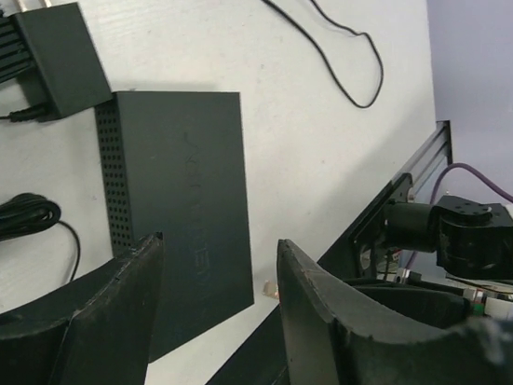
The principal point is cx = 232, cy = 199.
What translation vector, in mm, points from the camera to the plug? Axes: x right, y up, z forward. -79, 55, 191
